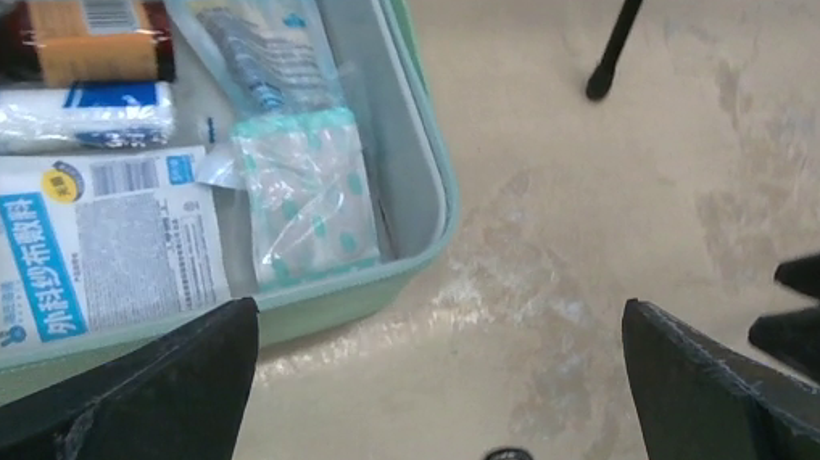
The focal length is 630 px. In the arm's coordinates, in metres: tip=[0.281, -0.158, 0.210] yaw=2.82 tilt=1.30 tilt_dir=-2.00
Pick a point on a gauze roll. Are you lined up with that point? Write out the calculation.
Gauze roll: at (34, 119)
Going straight down, the gripper lands at: (305, 415)
Offset right in the image ≈ -0.139 m
Offset up in the image ≈ 0.115 m
Image right, in the arm's axes = (cos(yaw), sin(yaw)) = (cos(2.82), sin(2.82)) = (-0.949, 0.316)
Image up, in the arm's axes = (-sin(yaw), cos(yaw)) = (-0.316, -0.949)
Move = offset right * image right + offset up * image up = -0.139 * (-0.949, 0.316) + 0.115 * (-0.316, -0.949) = (0.096, -0.153) m
Target = tip + move = (0.281, -0.158) + (0.096, -0.153) = (0.377, -0.311) m
Length of the move = sqrt(0.096^2 + (-0.153)^2) = 0.181 m
Lined up (within 0.02 m)? 0.181 >= 0.02, so no
